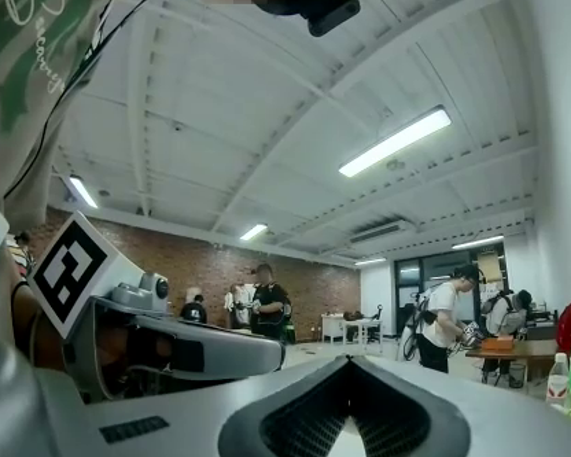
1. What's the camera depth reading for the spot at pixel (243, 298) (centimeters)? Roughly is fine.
455 cm
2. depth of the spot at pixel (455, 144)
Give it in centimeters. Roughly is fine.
182 cm
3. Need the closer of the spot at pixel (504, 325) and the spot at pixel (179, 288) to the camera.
the spot at pixel (504, 325)
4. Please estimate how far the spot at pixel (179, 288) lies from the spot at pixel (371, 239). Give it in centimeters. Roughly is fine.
428 cm
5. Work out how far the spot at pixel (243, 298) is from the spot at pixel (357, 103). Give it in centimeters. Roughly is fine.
420 cm
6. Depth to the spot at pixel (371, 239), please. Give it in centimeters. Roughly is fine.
410 cm
